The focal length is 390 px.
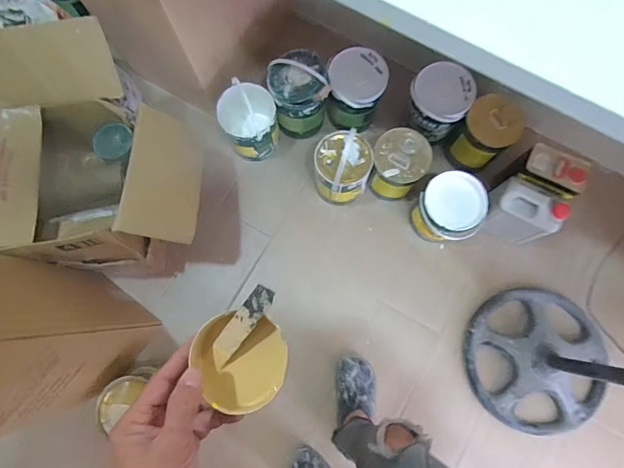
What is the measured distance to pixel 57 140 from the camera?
1.105 m

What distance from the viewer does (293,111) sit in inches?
45.12

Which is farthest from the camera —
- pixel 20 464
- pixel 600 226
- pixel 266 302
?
pixel 600 226

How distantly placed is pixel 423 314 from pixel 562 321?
389mm

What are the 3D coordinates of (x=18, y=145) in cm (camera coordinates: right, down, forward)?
(-71.5, -21.6, 96.1)

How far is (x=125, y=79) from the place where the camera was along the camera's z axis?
4.110 ft

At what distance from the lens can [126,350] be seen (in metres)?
1.077

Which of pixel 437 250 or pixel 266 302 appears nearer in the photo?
pixel 266 302

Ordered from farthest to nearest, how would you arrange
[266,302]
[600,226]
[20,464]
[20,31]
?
1. [600,226]
2. [20,464]
3. [20,31]
4. [266,302]

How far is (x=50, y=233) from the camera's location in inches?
39.28

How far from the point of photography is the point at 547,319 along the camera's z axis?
1134 mm

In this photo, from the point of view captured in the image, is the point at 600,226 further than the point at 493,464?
Yes

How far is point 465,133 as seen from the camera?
1.186m

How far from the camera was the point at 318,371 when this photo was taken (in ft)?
3.940

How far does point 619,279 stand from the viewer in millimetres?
1214

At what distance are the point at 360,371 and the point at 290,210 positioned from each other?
1.711 ft

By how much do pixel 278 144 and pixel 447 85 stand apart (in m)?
0.541

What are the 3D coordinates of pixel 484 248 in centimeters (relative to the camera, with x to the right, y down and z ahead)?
(54.8, 4.6, 125.8)

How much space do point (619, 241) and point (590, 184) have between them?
206 mm

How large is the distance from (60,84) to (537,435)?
1.592 metres

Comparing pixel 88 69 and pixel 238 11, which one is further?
pixel 238 11

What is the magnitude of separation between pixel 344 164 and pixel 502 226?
48.2 centimetres

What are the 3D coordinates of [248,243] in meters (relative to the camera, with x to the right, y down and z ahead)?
(-0.204, 0.030, 1.267)
